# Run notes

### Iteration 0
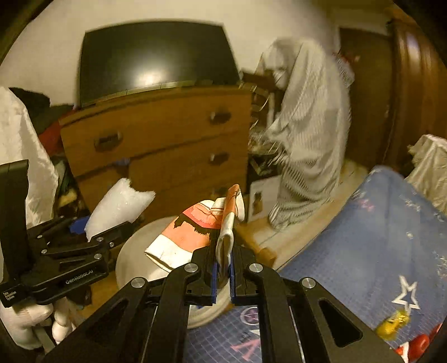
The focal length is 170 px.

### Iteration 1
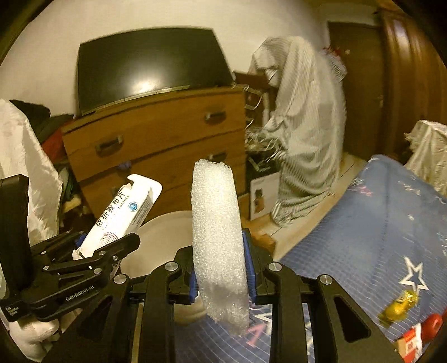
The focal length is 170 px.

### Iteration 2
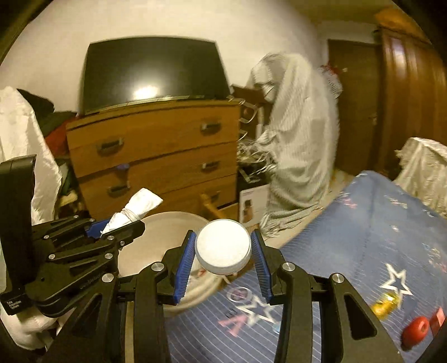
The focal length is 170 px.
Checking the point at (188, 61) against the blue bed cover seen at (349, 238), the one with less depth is the blue bed cover seen at (349, 238).
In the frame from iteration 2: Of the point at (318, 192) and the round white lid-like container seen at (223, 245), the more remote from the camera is the point at (318, 192).
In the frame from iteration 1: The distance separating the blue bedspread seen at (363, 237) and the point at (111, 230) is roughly 508 millimetres.
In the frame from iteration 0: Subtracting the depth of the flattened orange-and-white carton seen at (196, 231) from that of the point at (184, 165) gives 518 millimetres.
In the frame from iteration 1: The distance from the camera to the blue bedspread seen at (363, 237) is 319 millimetres.
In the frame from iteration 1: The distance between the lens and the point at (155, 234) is 381 millimetres.
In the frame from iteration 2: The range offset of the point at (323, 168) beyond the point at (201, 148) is 586 millimetres.
